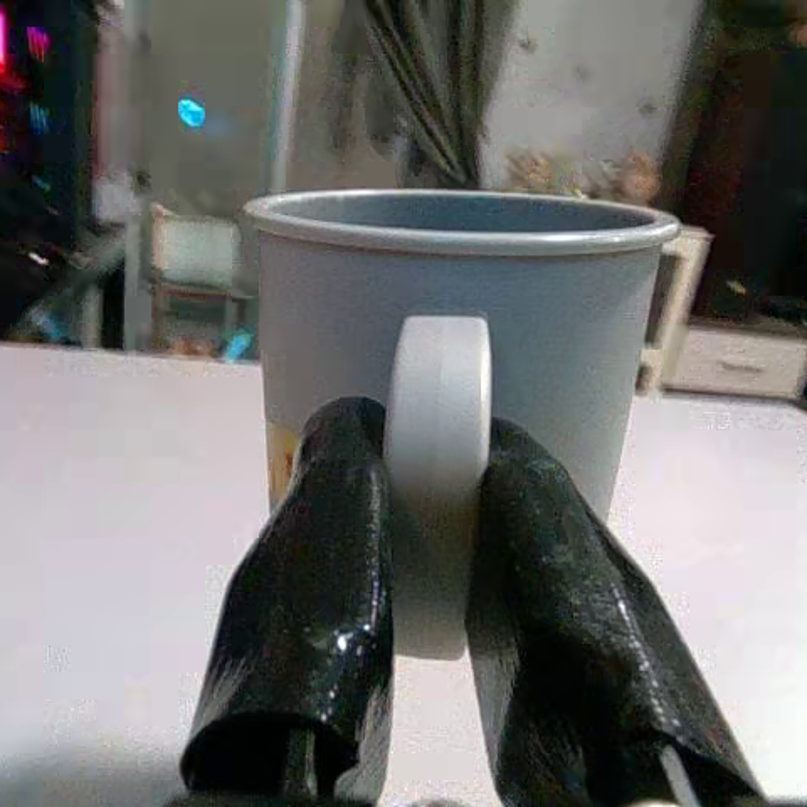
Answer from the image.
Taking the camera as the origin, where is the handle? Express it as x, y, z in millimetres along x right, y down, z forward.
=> (8, -1, 82)
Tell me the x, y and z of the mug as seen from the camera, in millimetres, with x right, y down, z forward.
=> (14, -13, 103)
